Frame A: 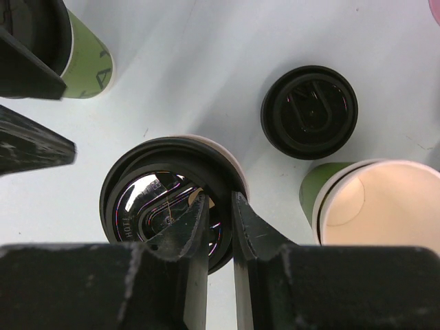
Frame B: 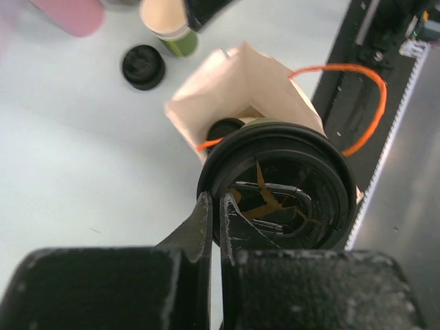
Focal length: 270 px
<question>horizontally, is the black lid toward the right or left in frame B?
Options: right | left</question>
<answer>left</answer>
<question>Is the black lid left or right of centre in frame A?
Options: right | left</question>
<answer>right</answer>
